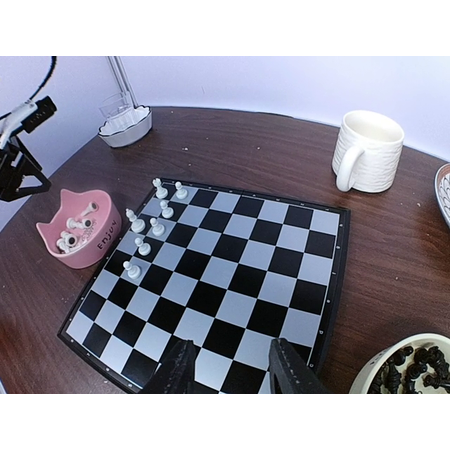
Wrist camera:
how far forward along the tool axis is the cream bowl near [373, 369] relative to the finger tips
Approx. 2.2 cm
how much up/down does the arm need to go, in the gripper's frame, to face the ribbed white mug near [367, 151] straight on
6.7 cm up
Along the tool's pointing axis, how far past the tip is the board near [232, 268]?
Approx. 14.6 cm
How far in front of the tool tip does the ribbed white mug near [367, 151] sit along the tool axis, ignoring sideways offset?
Approx. 21.1 cm
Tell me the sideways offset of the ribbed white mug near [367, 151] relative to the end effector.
17.3 cm to the right
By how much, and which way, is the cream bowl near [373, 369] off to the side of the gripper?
11.5 cm to the right
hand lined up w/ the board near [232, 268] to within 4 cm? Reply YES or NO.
NO
